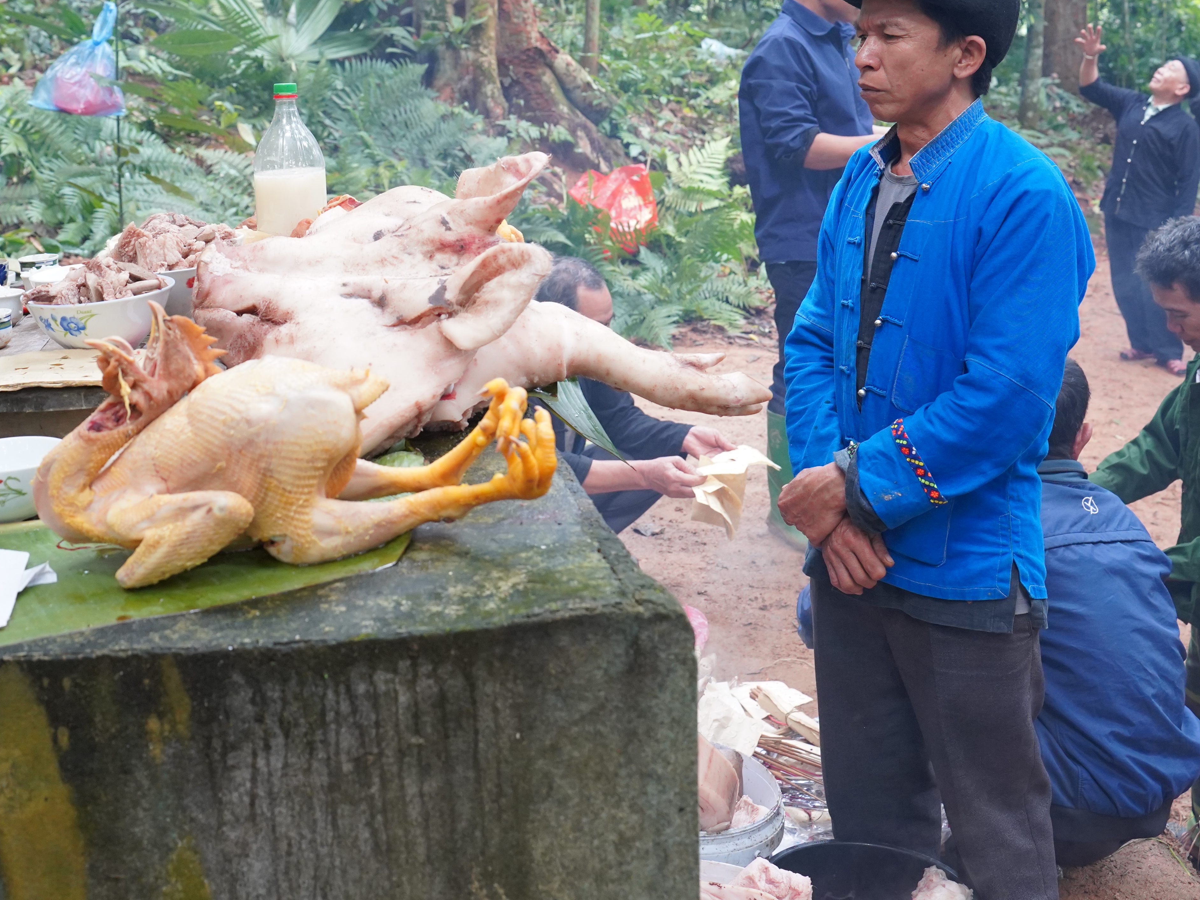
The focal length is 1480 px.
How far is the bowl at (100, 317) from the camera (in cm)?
181.4
